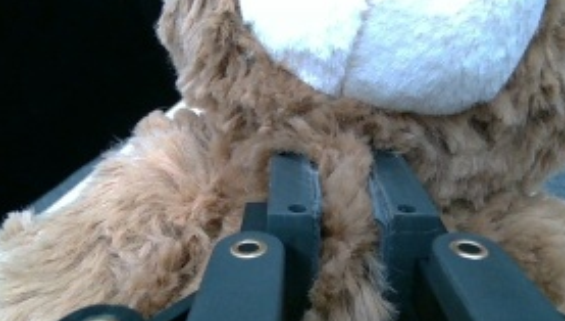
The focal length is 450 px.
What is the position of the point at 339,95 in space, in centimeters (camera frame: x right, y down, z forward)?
(1.2, -1.4, 9.5)

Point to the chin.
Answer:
(345, 217)

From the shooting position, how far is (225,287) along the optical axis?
63 millimetres

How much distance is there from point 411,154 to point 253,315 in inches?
2.19

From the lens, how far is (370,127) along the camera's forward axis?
0.314 ft

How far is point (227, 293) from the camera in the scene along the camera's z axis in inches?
2.43

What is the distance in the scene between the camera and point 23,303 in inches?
3.46

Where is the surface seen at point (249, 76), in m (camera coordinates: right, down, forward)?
(-0.007, -0.019, 0.099)

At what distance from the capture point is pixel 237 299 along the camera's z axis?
0.060m

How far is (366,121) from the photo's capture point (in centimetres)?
9.5

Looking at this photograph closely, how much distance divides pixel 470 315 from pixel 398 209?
0.024 meters

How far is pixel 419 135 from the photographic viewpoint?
0.096 metres

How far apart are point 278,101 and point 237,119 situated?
0.037ft

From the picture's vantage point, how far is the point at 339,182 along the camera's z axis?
0.088 metres
